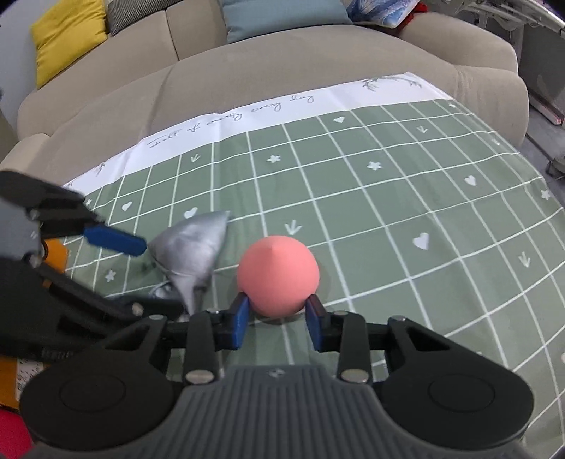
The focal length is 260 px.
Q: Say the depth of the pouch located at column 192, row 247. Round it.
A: 19 cm
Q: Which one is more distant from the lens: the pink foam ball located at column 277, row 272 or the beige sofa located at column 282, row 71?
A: the beige sofa
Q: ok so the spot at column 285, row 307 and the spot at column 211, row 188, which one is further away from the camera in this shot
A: the spot at column 211, row 188
